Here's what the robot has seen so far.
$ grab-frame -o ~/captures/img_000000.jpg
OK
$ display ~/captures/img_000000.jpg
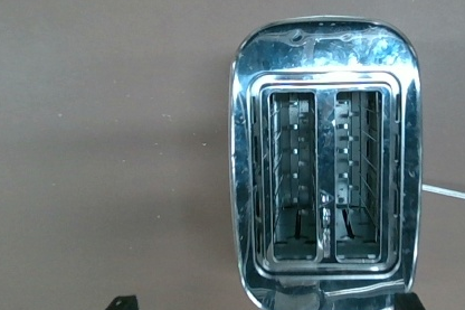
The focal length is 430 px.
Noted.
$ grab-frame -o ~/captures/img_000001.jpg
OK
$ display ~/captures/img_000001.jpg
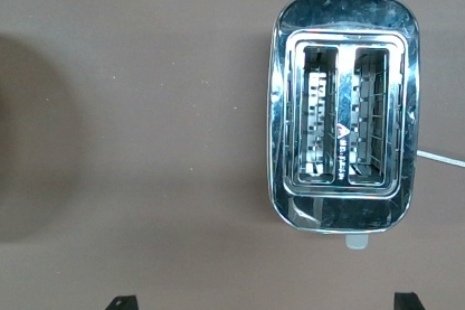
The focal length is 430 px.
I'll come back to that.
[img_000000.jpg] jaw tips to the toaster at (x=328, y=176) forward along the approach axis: 0.181m
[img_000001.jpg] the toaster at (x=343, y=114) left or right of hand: right
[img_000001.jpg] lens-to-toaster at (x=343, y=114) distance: 0.441m
